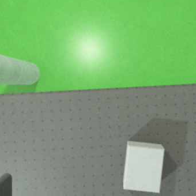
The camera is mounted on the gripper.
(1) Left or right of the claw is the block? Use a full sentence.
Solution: Horizontally, the block is offset from the gripper to the right.
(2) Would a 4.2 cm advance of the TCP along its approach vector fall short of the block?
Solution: yes
